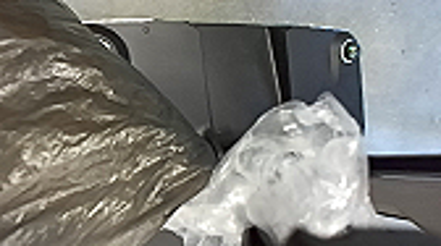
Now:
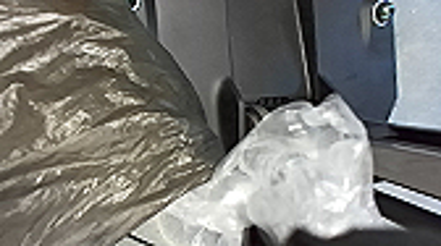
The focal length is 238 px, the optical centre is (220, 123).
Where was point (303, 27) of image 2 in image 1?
[277, 67]
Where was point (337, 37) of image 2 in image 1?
[309, 77]
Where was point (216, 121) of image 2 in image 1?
hidden
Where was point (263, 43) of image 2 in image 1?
[240, 85]
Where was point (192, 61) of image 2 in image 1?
hidden
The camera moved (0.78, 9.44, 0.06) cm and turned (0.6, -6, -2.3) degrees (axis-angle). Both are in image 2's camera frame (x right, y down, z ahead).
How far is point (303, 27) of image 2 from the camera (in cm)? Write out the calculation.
In image 1: (277, 67)
Lens distortion: small
Without the rotation = (277, 67) rotated by (-0.6, 6, 2.3) degrees = (306, 71)
Disparity in y = 71 - 27 = 44 px
Pixels from centre = 71 - 123 = -52 px
Depth = (focal length * move down - pixels from centre * move ahead) / disparity = (238 * 9.44 - (-52) * 0.06) / 44 = (2246.72 - (-3.12)) / 44 = 2249.84 / 44 = 51.1 cm
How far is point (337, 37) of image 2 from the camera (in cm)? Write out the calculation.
In image 1: (309, 77)
Lens distortion: small
Without the rotation = (309, 77) rotated by (-0.6, 6, 2.3) degrees = (340, 82)
Disparity in y = 82 - 37 = 45 px
Pixels from centre = 82 - 123 = -41 px
Depth = (focal length * move down - pixels from centre * move ahead) / disparity = (238 * 9.44 - (-41) * 0.06) / 45 = (2246.72 - (-2.46)) / 45 = 2249.18 / 45 = 50.0 cm
